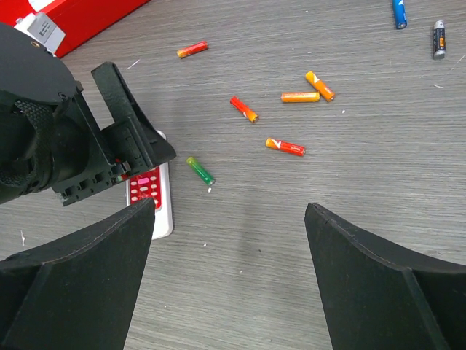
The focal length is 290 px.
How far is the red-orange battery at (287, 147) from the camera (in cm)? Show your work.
Actual size ≈ 4.4 cm
Endpoints: (266, 141), (304, 152)
Size in the image = √((304 - 266)² + (152 - 141)²) = 40 px
Distance = focal length × actual size / size in the image = 290 × 4.4 / 40 = 31.9 cm
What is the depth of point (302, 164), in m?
0.307
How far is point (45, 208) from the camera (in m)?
0.392
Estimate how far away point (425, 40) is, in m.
0.307
